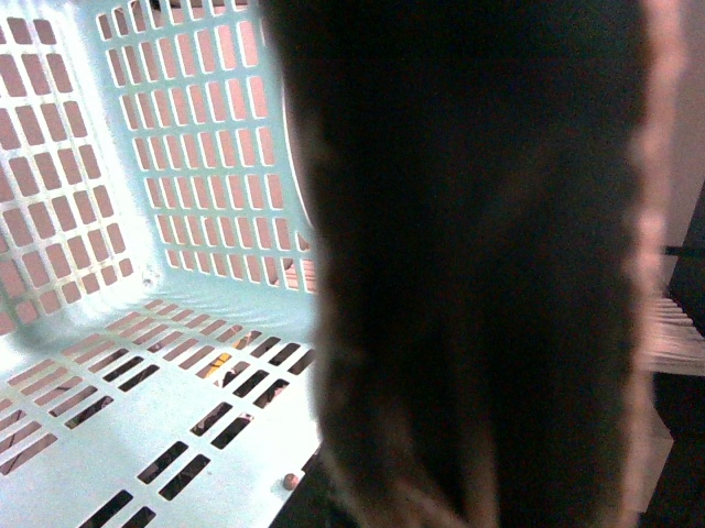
Compared with point (111, 459), the basket at (166, 165) is farther from the lens by 0.093 m.
The z-distance from the camera to point (148, 172) is 0.310 m.
In camera coordinates, point (108, 298) has a depth of 0.320 m.
From the viewpoint of this photo, point (196, 333) is 0.288 m away.
Measured from the camera, point (24, 105) is 0.264 m away.
Between point (108, 298) and the basket at (166, 165), the distance is 0.108 m.
